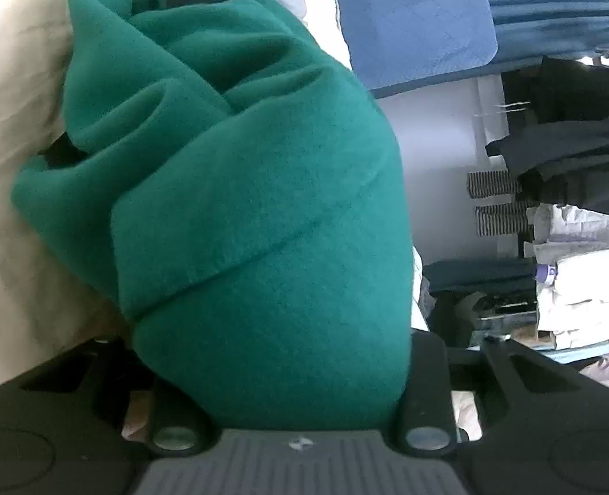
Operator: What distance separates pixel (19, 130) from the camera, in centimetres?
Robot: Around 15.7 cm
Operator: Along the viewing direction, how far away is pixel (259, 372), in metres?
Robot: Around 0.071 m
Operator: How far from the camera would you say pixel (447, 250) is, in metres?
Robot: Around 2.536 m
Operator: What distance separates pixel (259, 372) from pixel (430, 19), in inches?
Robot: Around 52.1 in
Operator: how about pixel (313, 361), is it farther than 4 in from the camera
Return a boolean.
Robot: False
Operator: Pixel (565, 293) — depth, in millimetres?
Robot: Around 1332 mm
